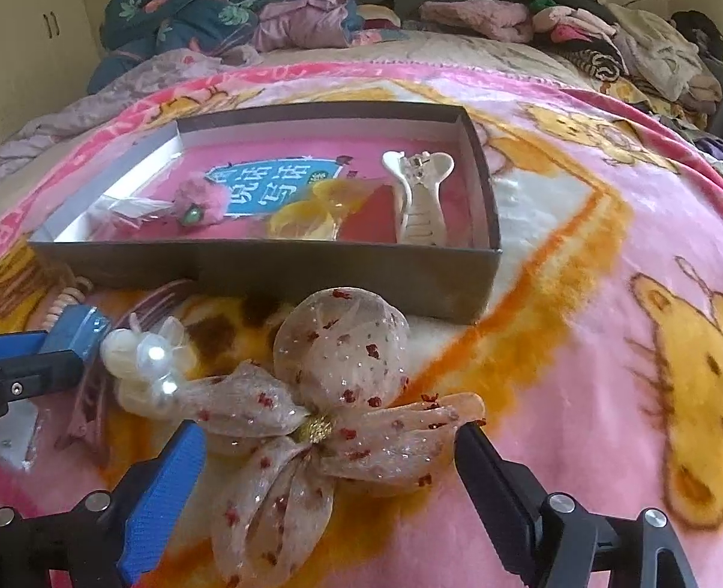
Which lies at the greater depth: the surface at (428, 71) or the surface at (243, 18)? -> The more distant is the surface at (243, 18).
Give me the depth of the surface at (270, 357). Use centimeters. A rough figure will do. -> Maybe 16 cm.
depth of the surface at (452, 112)
Use centimeters. A rough figure will do. -> It's 30 cm away.
How far away does the surface at (366, 35) sit from the point where this was shot in centimeters? A rough figure will do. -> It's about 103 cm away.
Relative to the camera, is the surface at (269, 232) nearer than the surface at (202, 110)? -> yes
How far does the surface at (270, 357) sit from the surface at (366, 35) in centimeters? A rough figure will do. -> About 126 cm apart.
Measure the surface at (243, 18) to the surface at (202, 110), straight line. Use centimeters. A rough figure will do. -> approx 84 cm
